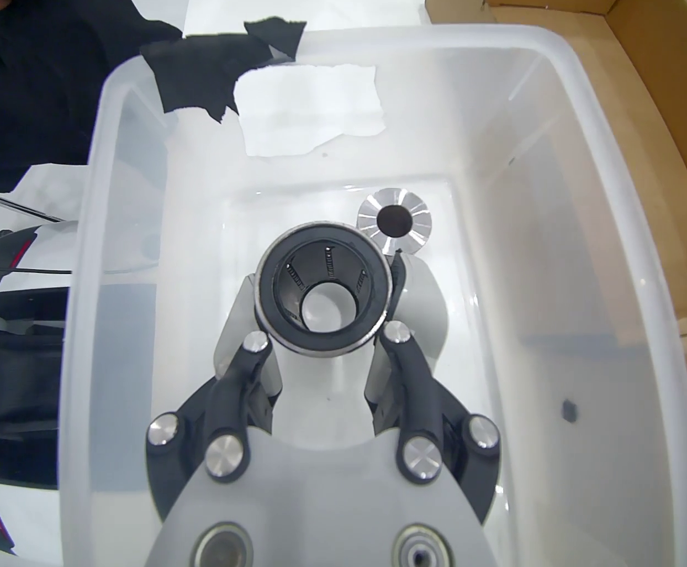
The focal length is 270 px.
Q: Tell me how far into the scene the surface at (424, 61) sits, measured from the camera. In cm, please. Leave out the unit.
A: 11
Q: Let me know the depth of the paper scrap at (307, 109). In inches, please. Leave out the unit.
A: 5
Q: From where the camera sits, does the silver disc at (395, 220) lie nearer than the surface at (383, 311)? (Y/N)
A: N
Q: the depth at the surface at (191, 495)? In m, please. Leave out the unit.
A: 0.05
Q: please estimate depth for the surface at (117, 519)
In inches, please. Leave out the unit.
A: 3
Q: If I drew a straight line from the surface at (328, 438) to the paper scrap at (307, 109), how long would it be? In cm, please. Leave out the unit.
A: 18
